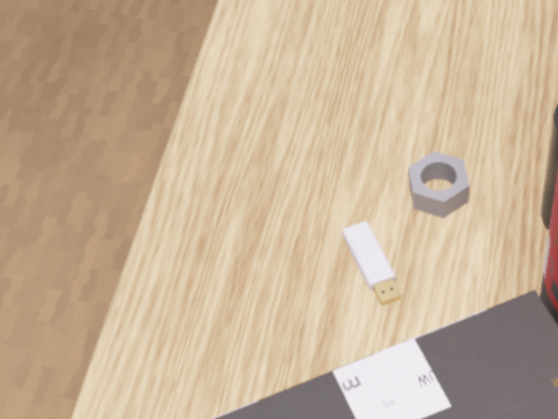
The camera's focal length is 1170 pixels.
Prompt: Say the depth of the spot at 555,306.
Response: Somewhere near 604 mm.

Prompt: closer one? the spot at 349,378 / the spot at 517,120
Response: The closer one is the spot at 349,378.

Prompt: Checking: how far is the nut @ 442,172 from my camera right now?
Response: Looks like 701 mm.

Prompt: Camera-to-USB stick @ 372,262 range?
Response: I'd estimate 668 mm.

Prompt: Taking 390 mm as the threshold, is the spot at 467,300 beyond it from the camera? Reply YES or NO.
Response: YES

